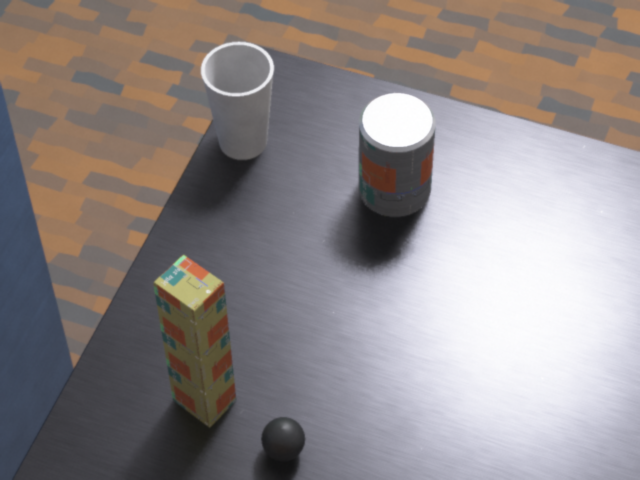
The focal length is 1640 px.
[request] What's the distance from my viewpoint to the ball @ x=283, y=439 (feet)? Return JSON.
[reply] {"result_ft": 4.8}
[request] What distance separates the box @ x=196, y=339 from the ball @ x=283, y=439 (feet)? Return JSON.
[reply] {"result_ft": 0.4}
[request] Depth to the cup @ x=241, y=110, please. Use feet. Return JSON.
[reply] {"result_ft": 5.3}
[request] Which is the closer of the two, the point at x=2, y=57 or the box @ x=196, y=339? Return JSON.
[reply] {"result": "box @ x=196, y=339"}
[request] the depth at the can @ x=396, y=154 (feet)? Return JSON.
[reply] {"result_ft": 5.1}
